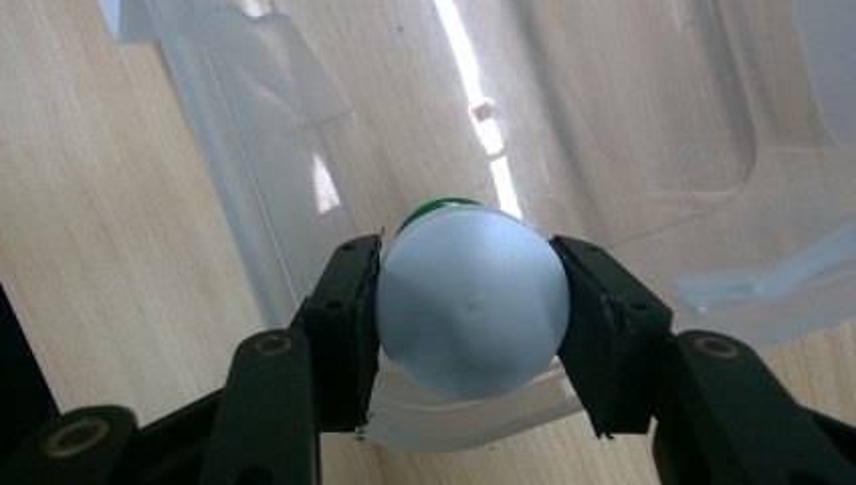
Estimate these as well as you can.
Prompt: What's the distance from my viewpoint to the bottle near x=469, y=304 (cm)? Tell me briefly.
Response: The bottle near x=469, y=304 lies at roughly 8.2 cm from the camera.

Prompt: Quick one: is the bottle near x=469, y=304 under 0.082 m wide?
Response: Yes

